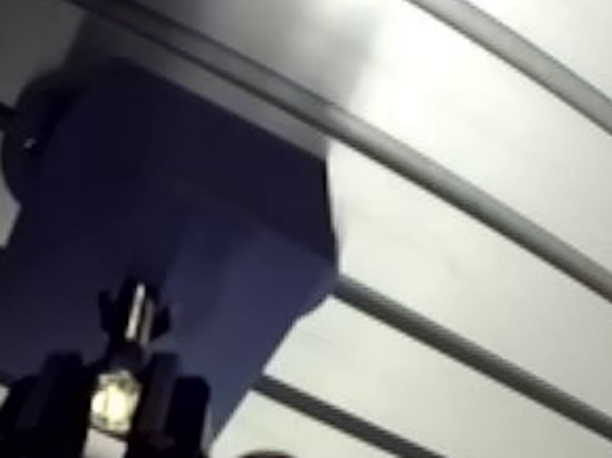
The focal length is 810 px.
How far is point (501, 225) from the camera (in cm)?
27.0
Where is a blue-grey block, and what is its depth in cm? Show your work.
Location: (175, 200)
Edges: (22, 207), (330, 286)
Apparent size = √((330 - 22)² + (286 - 207)²) = 318 px
Real size ≈ 7.8 cm
Depth = focal length × real size / apparent size = 810 × 7.8 / 318 = 19.9 cm
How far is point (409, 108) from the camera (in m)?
0.244
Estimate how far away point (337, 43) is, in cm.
23.5
